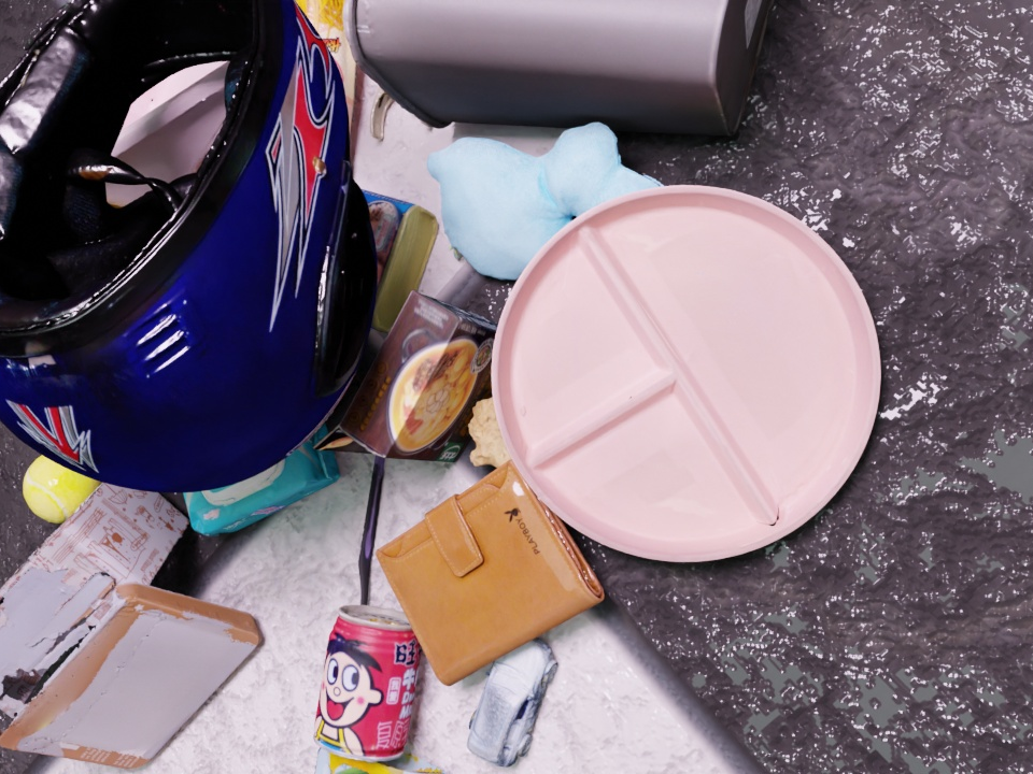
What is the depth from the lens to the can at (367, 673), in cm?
69.5
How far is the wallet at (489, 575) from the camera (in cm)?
65.4
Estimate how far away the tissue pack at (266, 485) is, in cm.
77.3
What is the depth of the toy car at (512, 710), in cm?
66.5
